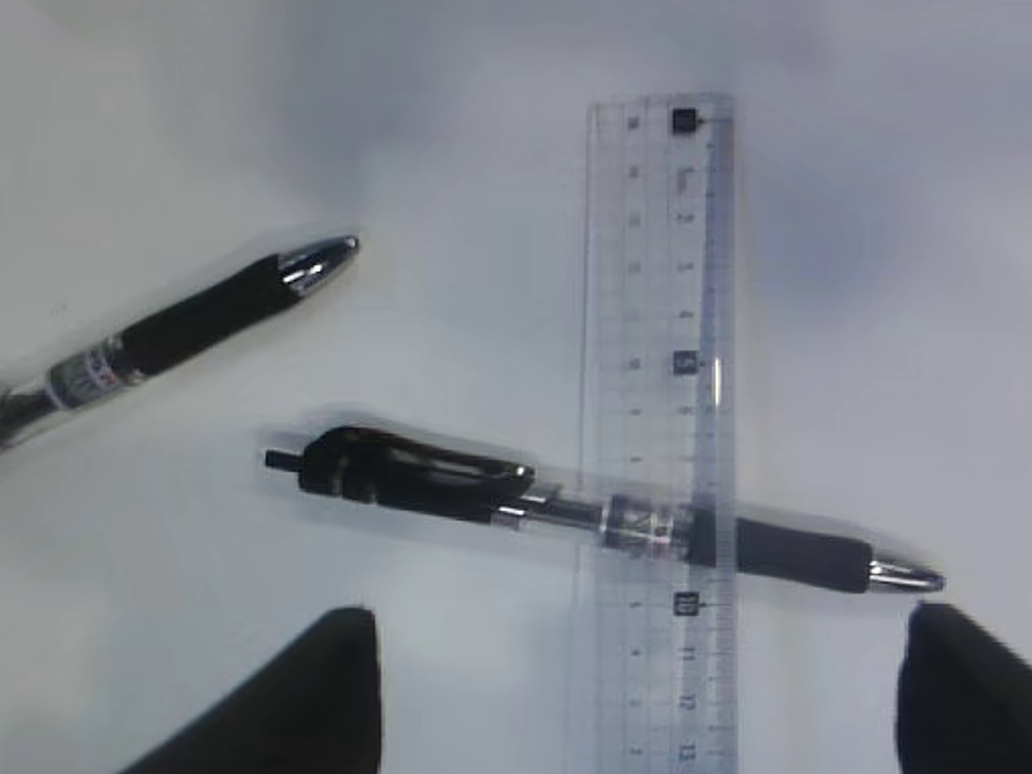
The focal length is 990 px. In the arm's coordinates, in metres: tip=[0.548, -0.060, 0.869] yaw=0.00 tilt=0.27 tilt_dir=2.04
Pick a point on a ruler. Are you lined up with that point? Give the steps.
Ruler: pixel (655, 381)
Where the gripper would land: (686, 505)
Gap right in the image: about -0.007 m
Gap up in the image: about 0.027 m
Image right, in the arm's axes = (cos(yaw), sin(yaw)) = (cos(0.00), sin(0.00)) = (1.000, 0.000)
Image up, in the arm's axes = (-sin(yaw), cos(yaw)) = (0.000, 1.000)
Move = gap right * image right + gap up * image up = -0.007 * (1.000, 0.000) + 0.027 * (0.000, 1.000) = (-0.007, 0.027) m
Target = tip + move = (0.548, -0.060) + (-0.007, 0.027) = (0.541, -0.033) m
Length of the move = sqrt((-0.007)^2 + 0.027^2) = 0.028 m
Lined up (within 0.02 m)? 0.028 >= 0.02, so no
